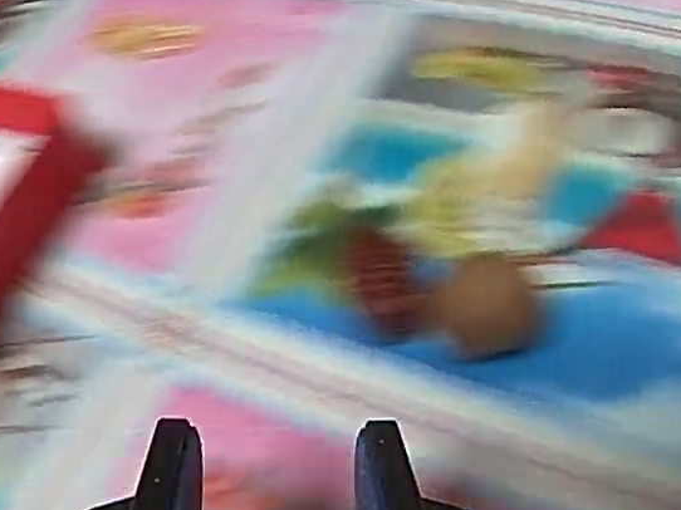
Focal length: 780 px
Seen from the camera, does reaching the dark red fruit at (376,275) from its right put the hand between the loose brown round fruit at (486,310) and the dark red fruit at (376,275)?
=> yes
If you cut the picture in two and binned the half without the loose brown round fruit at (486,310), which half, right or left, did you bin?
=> left
